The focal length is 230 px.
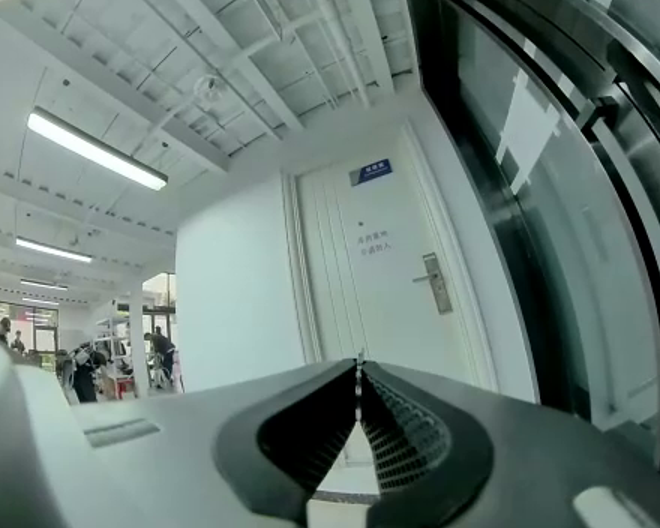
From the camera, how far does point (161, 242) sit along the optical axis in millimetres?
3267

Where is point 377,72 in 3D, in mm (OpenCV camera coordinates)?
(281, -1336, 1257)

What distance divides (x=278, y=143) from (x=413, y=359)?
1.870 metres

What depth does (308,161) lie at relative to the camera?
62.20 inches

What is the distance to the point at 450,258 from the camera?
1.045 metres

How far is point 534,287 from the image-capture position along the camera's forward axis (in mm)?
783

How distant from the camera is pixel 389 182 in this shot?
1297mm

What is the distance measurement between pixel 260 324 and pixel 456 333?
1.247 m

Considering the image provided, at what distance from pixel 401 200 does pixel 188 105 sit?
1.770 m

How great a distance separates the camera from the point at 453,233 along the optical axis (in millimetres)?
1045

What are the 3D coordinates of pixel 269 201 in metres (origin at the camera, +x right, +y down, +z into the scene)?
(-0.466, -0.464, 1.683)

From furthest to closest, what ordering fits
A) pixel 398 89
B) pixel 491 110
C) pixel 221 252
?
1. pixel 221 252
2. pixel 398 89
3. pixel 491 110

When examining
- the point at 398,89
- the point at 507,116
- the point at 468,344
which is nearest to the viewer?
the point at 507,116

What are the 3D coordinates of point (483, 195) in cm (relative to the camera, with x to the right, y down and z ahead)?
(75.7, -34.0, 93.5)

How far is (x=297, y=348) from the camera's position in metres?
1.398

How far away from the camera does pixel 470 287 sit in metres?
0.979

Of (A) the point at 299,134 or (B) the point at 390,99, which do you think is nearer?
(B) the point at 390,99

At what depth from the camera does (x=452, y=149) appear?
3.632ft

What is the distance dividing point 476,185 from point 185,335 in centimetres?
257.7

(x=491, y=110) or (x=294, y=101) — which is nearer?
(x=491, y=110)

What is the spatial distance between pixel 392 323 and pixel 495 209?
0.809m

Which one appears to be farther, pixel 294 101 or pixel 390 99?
pixel 294 101

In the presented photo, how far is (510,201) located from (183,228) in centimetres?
275.7
